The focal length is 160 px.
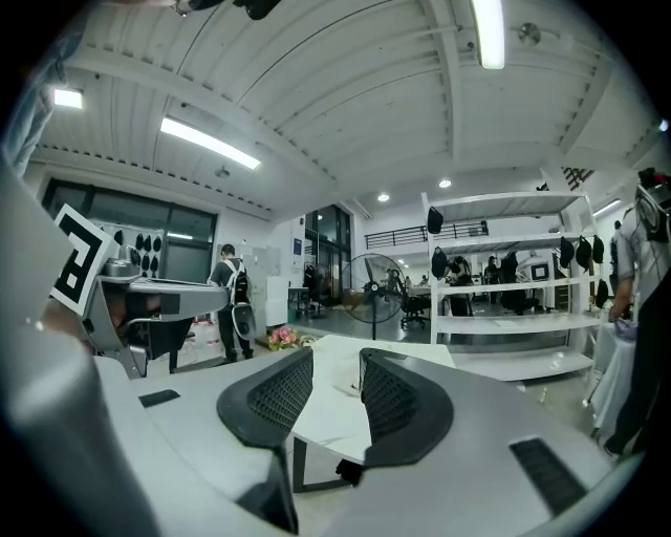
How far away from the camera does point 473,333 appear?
1.076m

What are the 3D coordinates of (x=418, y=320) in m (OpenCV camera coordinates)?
(1.539, 0.905, 2.694)

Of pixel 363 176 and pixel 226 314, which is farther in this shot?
pixel 363 176

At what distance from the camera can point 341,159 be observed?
2052 mm

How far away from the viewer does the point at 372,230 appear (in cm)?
801.7

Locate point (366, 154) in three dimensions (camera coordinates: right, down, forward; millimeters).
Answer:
(428, -1670, 1932)

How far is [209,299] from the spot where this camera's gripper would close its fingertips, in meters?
0.128

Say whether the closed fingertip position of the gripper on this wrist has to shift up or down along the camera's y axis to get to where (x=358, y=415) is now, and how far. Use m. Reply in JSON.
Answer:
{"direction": "down", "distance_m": 0.297}

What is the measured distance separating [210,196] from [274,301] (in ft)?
7.977

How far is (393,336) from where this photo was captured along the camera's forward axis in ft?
7.480

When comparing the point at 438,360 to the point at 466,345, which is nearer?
the point at 438,360

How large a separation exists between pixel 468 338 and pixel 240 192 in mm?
4599

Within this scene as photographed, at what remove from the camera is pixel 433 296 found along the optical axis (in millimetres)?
1315

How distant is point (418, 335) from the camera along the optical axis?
2201 mm

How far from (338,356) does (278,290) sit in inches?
110.72

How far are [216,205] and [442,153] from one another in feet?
12.921

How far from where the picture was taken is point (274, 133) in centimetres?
144.6

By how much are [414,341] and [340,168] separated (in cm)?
281.0

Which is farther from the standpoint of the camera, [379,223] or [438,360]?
[379,223]

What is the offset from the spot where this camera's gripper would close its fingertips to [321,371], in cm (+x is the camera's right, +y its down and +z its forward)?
(-4.9, 32.1, 42.9)

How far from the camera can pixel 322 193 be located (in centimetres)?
283.2

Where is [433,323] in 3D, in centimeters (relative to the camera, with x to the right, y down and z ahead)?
(89.9, 47.8, 129.4)

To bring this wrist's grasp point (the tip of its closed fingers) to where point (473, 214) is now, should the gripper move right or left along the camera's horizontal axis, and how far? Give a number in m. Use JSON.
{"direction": "right", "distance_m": 1.619}

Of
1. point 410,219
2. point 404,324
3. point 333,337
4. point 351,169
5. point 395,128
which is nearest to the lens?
point 333,337

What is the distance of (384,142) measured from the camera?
1681 millimetres

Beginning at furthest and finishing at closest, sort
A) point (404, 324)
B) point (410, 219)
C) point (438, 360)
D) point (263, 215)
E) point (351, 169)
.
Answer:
point (410, 219) > point (263, 215) > point (404, 324) > point (351, 169) > point (438, 360)

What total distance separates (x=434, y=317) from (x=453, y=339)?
1.066 m
